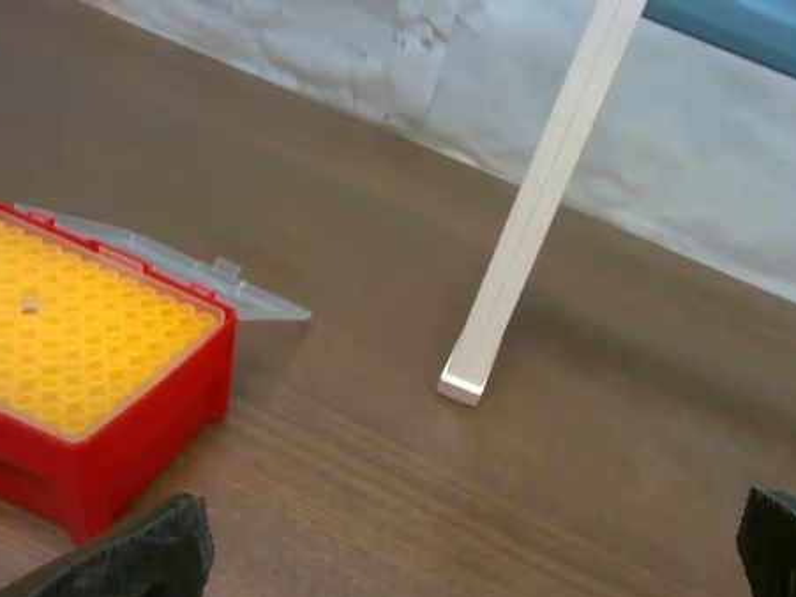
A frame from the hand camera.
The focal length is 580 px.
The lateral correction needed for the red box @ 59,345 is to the left.
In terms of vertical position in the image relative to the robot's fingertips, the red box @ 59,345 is further up.
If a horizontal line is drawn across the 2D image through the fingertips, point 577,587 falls below it.
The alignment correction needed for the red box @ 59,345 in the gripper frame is 15 cm left and 3 cm down.
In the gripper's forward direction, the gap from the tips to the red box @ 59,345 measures 10 cm.
